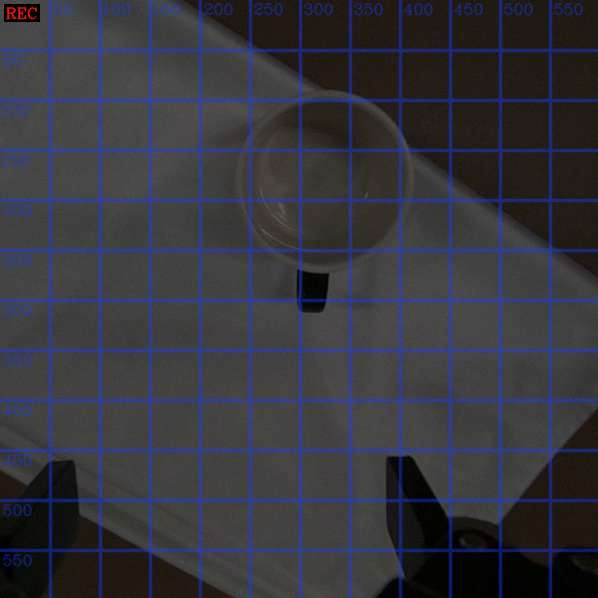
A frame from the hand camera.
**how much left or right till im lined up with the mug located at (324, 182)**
Right 5.2 cm

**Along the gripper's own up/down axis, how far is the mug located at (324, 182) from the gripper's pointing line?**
Up 9.9 cm

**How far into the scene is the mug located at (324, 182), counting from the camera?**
About 35.8 cm

